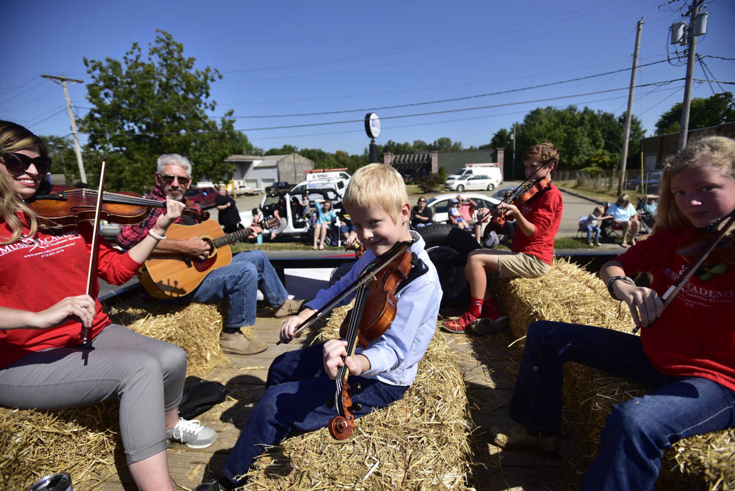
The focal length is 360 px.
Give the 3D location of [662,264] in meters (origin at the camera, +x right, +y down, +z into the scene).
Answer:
(1.44, 0.09, 1.74)

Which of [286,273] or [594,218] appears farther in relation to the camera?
[594,218]

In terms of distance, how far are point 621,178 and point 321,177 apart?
16.2m

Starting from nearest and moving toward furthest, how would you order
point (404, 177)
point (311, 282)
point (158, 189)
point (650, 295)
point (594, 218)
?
point (650, 295) < point (158, 189) < point (311, 282) < point (594, 218) < point (404, 177)

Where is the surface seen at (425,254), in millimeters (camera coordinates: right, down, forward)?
(278, 44, 1703)

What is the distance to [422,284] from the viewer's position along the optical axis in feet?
4.99

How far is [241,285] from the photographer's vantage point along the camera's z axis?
320cm

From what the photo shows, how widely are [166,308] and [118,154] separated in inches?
610

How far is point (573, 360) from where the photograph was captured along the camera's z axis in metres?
1.86

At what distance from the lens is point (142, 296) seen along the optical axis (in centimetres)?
331

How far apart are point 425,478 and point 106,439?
1867 mm

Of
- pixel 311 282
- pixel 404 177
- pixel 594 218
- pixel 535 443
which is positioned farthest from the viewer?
pixel 404 177

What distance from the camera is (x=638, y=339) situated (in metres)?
1.80

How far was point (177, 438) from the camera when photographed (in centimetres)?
216

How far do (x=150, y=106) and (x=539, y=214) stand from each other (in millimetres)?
17724

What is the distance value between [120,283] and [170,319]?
719mm

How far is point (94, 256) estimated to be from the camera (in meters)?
1.90

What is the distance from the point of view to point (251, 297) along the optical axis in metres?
3.27

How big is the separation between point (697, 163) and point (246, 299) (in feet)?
10.3

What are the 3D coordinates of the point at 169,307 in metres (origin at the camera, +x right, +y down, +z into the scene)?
(-1.75, 0.55, 3.15)

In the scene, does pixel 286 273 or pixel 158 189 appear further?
pixel 286 273

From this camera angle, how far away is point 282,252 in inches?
382
